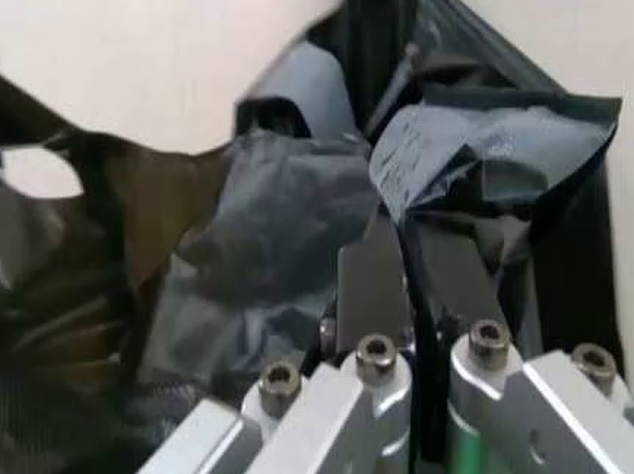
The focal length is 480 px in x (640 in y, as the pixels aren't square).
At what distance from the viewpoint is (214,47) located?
0.50 metres

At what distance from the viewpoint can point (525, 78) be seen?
33.7 cm

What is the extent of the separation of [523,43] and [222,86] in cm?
29.9

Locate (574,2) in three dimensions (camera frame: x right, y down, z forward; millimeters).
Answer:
(194, -133, 341)

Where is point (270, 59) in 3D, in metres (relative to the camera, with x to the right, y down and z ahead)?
(-0.045, -0.133, 0.473)

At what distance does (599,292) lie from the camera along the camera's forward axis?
1.030 ft

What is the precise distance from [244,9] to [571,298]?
36.1 centimetres

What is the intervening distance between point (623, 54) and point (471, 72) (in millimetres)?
112

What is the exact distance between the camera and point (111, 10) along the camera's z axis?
0.56m

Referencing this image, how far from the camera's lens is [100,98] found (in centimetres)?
59.3

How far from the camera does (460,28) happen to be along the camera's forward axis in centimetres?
34.9

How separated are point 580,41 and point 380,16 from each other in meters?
0.15

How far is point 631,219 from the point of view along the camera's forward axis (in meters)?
0.34

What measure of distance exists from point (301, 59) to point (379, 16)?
77mm

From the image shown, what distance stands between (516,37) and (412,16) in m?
0.09

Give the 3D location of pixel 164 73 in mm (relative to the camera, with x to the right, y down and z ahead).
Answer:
(-171, -138, 541)

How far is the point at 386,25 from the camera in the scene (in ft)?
1.22

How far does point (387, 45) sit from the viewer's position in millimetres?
370
